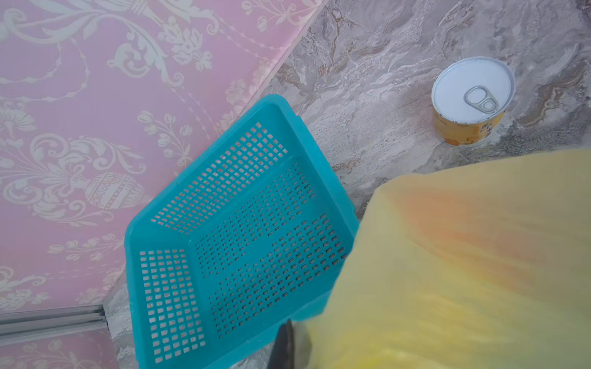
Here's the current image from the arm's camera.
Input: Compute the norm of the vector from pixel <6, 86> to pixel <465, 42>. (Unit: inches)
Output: 23.5 inches
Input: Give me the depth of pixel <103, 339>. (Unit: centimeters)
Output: 59.5 centimeters
